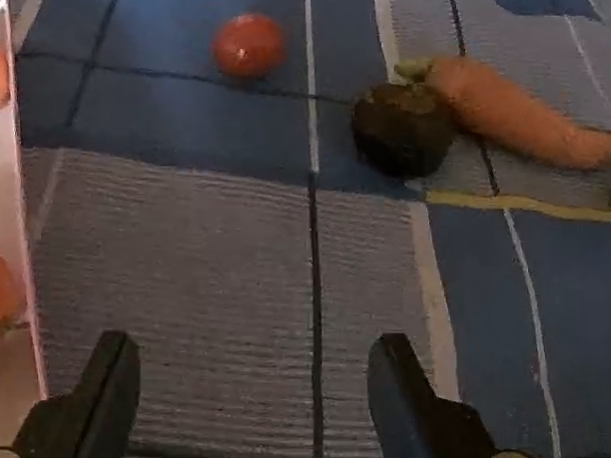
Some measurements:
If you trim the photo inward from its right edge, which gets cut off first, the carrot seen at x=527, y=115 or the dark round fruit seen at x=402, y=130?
the carrot

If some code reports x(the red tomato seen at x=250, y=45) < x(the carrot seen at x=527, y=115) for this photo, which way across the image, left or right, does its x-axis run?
right

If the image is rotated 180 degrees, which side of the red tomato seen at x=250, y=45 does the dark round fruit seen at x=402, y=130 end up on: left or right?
left

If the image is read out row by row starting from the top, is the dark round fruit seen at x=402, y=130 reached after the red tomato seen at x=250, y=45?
yes

